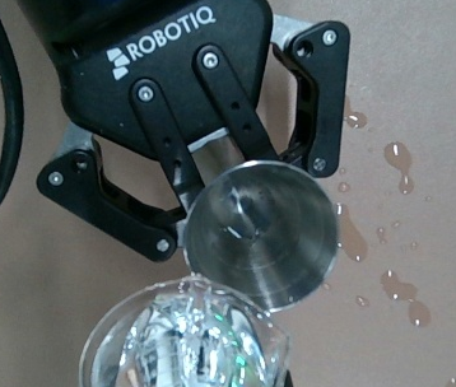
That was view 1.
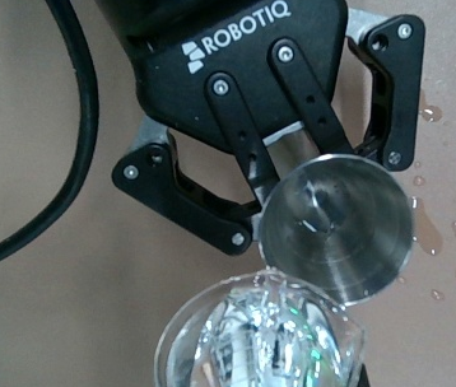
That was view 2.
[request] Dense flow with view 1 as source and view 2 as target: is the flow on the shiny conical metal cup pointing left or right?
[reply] right
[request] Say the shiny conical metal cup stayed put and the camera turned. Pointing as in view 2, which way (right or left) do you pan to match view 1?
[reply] right
